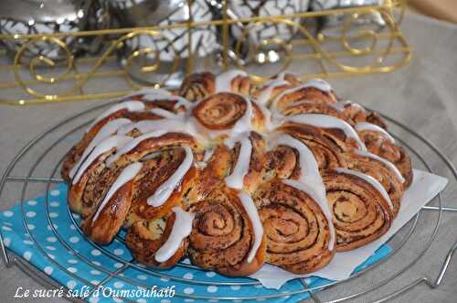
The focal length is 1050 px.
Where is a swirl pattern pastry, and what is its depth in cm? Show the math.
Location: (237, 175)
Opposite edges: (61, 172), (409, 175)
Span in the image = sqrt((409 - 61)^2 + (175 - 172)^2) = 348 px
True span: about 27.0 cm
Distance = focal length * true span / span in the image = 1050 * 27.0 / 348 = 81.5 cm
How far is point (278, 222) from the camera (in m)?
0.790
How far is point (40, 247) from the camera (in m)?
0.815
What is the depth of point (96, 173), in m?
0.834
